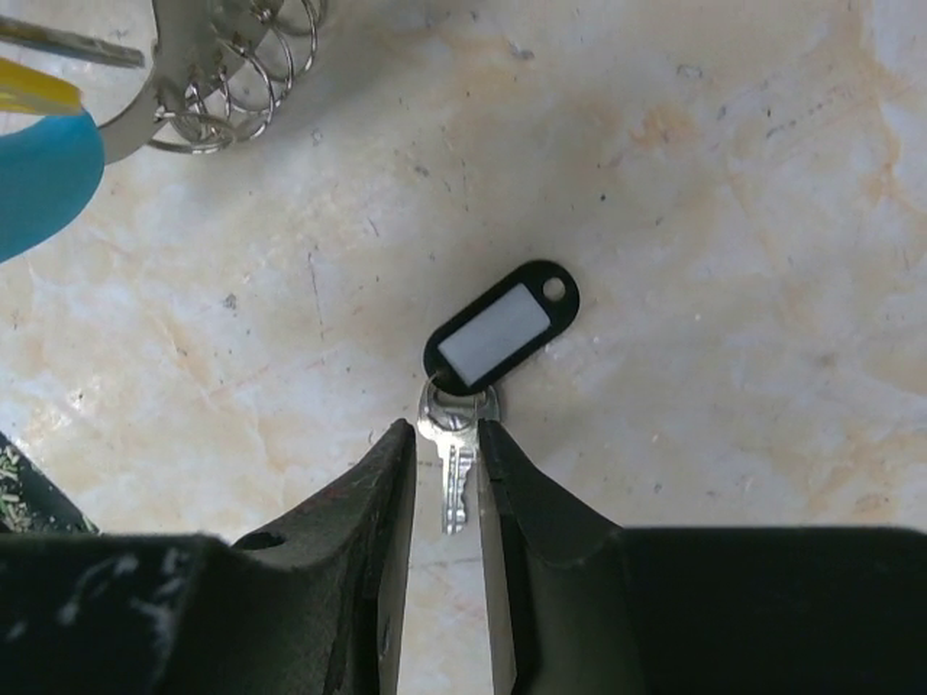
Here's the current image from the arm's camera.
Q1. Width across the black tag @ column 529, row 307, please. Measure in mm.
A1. approximately 22 mm

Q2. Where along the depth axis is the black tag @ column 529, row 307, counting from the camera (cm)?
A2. approximately 15.9 cm

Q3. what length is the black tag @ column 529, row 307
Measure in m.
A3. approximately 0.048 m

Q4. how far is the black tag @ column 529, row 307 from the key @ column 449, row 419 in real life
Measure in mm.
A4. approximately 40 mm

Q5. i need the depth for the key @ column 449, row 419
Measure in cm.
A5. approximately 16.6 cm

